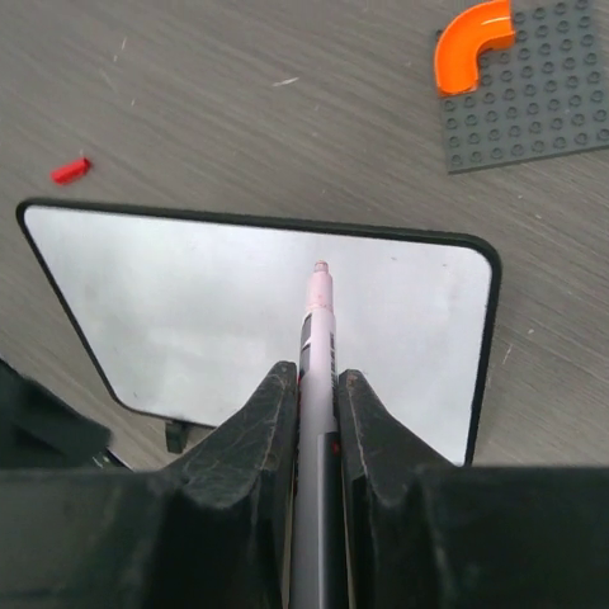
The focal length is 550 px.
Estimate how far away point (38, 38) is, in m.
0.584
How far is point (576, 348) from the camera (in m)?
0.415
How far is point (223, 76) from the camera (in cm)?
52.0
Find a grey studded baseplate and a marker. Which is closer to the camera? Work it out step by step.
Grey studded baseplate: pixel (536, 113), depth ≈ 43.3 cm
Marker: pixel (319, 567), depth ≈ 8.8 cm
Depths: 8.8 < 43.3
Closer: marker
